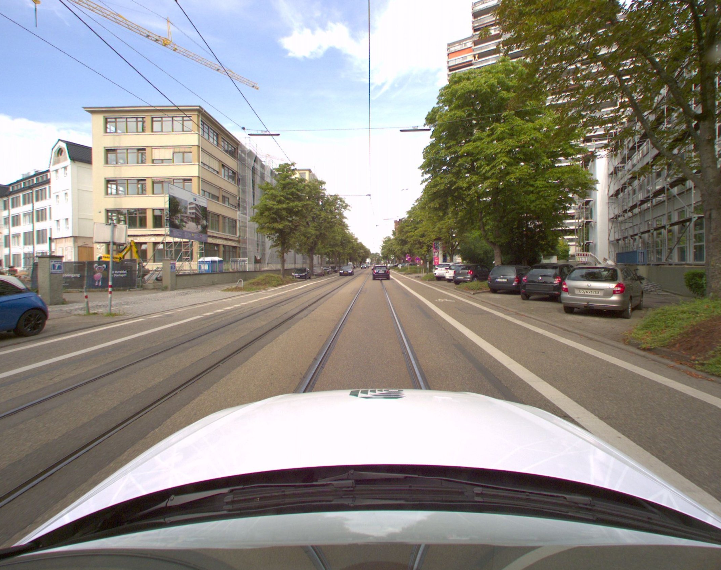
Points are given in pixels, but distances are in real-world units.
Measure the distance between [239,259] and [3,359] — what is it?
142 ft

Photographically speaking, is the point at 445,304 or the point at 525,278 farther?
the point at 525,278

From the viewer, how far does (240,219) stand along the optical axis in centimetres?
5404

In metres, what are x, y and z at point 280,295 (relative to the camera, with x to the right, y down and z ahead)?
(-4.17, 0.52, 17.72)

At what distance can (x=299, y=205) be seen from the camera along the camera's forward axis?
3018 centimetres

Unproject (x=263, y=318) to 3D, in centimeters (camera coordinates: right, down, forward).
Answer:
(-276, 94, 964)

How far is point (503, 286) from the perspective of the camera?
1523 centimetres

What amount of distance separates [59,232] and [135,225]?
19733 millimetres

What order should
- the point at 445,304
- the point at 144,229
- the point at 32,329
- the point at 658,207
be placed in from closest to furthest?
the point at 32,329
the point at 445,304
the point at 658,207
the point at 144,229

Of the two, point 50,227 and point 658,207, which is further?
point 50,227

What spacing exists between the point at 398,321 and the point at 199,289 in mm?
18550

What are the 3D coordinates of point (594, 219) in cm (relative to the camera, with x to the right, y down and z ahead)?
(2224, -614, 3001)

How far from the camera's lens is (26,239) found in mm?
68283

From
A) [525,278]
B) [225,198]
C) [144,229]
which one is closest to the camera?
[525,278]

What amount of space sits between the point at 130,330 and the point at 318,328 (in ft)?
15.6

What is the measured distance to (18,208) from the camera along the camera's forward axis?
69.3 meters

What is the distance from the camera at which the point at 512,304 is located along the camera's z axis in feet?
39.8

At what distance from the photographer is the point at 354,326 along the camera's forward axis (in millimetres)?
8025

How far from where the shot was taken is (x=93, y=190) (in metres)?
41.6

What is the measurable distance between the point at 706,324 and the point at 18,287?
1372cm

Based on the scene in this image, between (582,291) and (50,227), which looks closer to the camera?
(582,291)

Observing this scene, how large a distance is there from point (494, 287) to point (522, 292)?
2483 mm

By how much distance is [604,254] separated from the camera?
1153 inches
